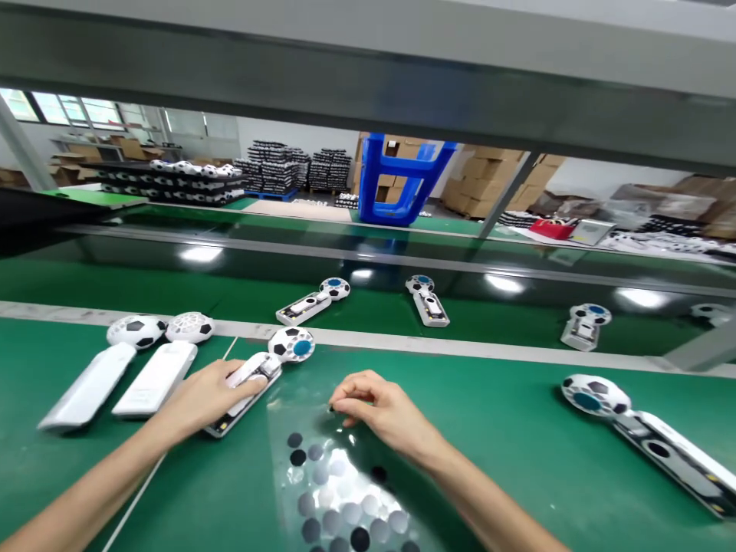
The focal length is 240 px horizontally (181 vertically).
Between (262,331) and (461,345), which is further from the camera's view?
(461,345)

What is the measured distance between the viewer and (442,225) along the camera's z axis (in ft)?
4.351

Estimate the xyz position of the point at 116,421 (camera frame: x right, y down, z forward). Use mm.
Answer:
(-271, 208, 231)

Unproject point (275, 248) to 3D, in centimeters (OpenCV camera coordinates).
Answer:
(-26.2, -10.4, 64.1)

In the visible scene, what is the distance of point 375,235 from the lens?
45.88 inches

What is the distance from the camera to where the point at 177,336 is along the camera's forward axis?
1.030ft

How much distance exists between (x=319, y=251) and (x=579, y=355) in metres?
0.621

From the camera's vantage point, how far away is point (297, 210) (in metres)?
1.152

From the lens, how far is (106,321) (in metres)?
0.348

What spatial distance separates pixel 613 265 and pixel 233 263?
239.8cm

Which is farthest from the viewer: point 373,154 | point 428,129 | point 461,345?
point 373,154

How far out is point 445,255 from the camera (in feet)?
3.846

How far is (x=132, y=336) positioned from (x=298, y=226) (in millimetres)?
756

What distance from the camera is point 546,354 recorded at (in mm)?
461

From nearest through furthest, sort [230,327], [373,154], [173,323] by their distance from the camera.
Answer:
[173,323]
[230,327]
[373,154]

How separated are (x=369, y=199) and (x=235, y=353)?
962mm

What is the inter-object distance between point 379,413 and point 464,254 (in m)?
1.075

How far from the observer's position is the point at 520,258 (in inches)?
63.71

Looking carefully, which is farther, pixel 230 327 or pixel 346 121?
pixel 346 121

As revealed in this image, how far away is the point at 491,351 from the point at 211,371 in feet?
1.404

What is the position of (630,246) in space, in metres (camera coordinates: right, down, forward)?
(1.417, -0.215, 1.469)

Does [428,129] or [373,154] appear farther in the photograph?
[373,154]

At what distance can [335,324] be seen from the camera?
0.466m
